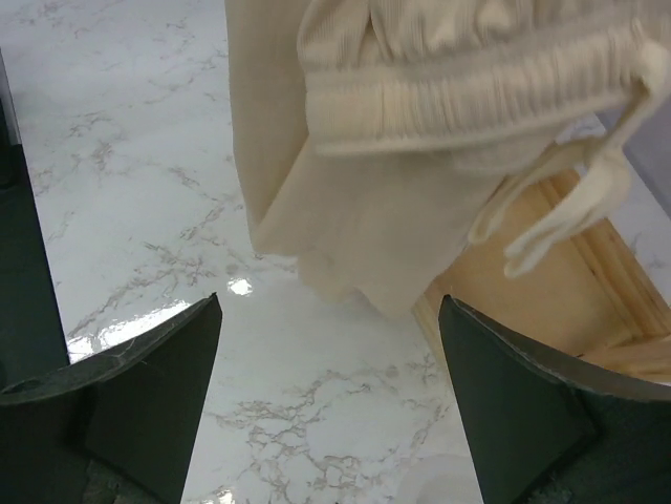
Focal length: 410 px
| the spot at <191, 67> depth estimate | 51.1 centimeters |
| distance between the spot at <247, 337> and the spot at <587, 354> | 35.1 centimeters |
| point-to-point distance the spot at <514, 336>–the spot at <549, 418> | 3.2 centimeters |
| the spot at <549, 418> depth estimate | 7.5 centimeters |
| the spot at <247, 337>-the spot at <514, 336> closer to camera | the spot at <514, 336> |
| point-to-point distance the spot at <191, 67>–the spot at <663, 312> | 60.2 centimeters |
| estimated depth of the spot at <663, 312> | 41.6 centimeters |
